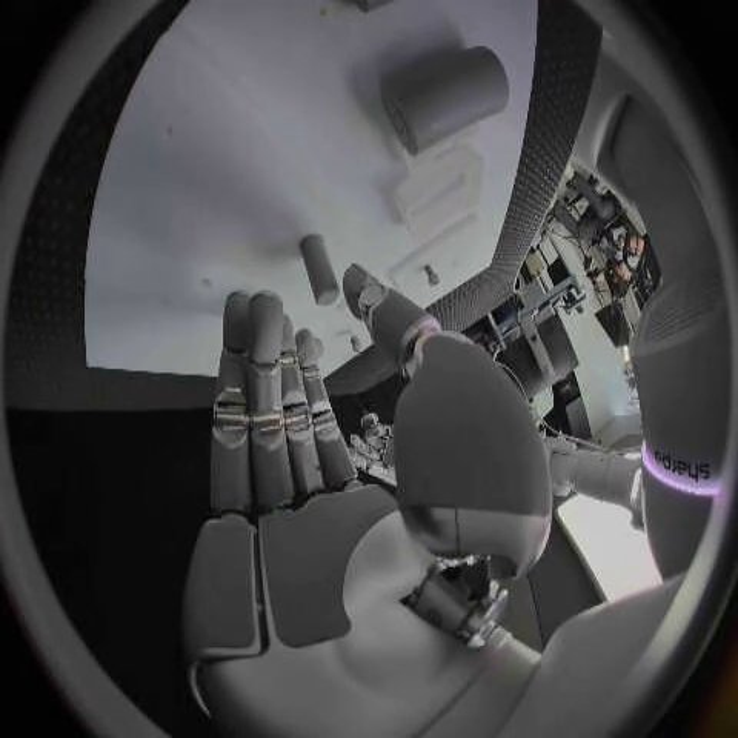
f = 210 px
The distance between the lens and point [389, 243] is 17.5 centimetres.
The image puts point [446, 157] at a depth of 11.2 centimetres.
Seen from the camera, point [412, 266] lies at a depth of 22.0 centimetres.
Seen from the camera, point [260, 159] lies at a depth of 7.1 centimetres.
